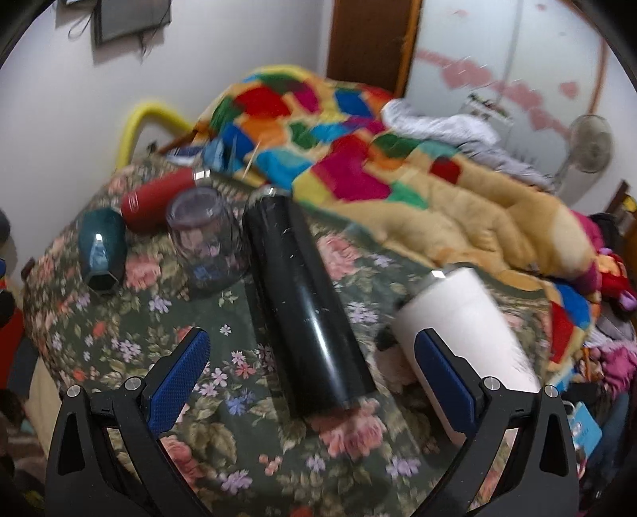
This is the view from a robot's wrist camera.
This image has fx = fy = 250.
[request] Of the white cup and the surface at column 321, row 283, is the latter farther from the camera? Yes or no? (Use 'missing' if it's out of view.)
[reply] Yes.
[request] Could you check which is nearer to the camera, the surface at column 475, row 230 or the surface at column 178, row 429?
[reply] The surface at column 178, row 429.
